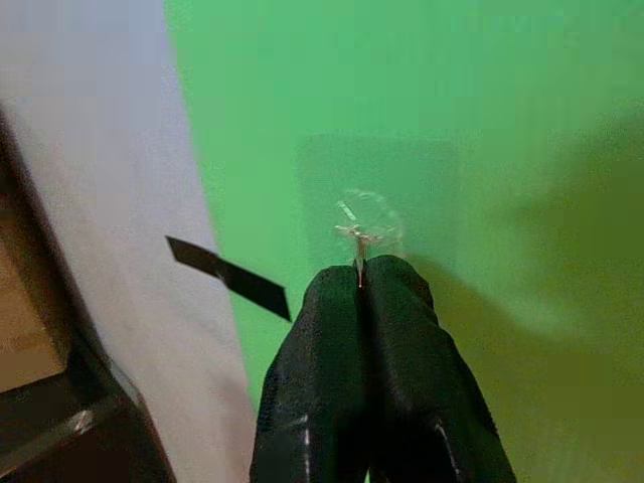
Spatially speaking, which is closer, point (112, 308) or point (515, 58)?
point (515, 58)

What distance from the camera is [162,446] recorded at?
0.547 m

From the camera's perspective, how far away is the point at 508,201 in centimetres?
8.8

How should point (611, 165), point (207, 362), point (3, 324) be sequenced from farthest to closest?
point (3, 324), point (207, 362), point (611, 165)

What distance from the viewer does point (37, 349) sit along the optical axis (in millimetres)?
525

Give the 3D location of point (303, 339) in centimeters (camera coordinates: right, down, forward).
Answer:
(-0.3, 1.7, 6.9)

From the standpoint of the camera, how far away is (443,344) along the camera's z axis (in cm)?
6.9

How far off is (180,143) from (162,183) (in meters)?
0.040

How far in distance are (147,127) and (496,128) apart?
17.9cm

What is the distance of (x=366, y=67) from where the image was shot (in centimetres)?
10.1

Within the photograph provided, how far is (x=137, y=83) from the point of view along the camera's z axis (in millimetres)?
197

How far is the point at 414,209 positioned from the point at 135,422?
546 mm

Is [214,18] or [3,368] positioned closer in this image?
[214,18]

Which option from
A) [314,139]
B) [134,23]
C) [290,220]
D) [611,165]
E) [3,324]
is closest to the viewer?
[611,165]

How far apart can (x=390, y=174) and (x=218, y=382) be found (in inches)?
8.76

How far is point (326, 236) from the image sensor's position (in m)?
0.133

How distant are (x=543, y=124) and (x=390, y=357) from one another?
5.4cm

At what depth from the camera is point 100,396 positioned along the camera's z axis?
1.693 feet

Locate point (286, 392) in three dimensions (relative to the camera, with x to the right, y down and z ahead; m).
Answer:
(-0.005, 0.024, 0.062)

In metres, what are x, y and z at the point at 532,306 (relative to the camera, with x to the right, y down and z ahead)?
(0.048, 0.015, 0.092)

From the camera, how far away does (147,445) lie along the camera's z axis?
54.0 cm

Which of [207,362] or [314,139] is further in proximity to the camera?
[207,362]

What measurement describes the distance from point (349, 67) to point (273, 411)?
0.274 ft
